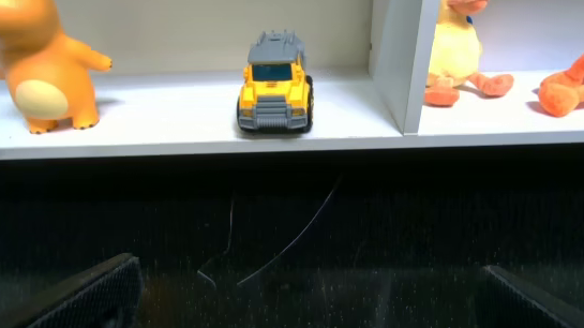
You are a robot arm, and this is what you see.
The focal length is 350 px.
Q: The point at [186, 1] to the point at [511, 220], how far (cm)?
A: 42.3 centimeters
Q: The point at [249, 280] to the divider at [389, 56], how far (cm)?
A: 24.1 centimeters
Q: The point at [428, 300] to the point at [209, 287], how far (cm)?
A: 17.3 centimeters
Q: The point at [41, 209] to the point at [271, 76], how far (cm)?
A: 30.2 centimeters
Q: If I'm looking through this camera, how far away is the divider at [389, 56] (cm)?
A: 33.3 centimeters
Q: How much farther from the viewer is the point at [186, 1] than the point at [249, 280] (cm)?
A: 12.5 centimeters
